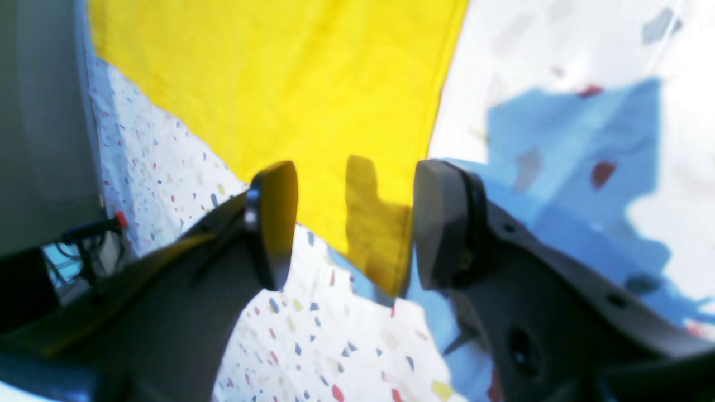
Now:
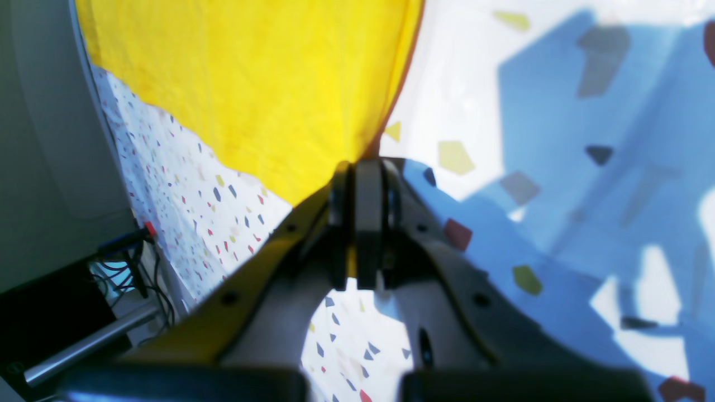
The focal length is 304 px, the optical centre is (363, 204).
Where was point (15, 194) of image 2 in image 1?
[57, 159]
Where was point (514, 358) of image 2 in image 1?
on the gripper
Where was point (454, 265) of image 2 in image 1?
on the gripper
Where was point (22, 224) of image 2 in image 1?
[54, 188]
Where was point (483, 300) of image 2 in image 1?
on the gripper
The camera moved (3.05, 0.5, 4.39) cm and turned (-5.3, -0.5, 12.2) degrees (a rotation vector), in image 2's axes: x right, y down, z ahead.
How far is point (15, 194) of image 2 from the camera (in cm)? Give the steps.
In image 1: (57, 159)
Lens distortion: too large to triangulate
Depth ≈ 54.6 cm
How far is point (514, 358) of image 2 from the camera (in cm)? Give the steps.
In image 1: it moves with the camera, so can't triangulate
Depth ≈ 5.2 cm
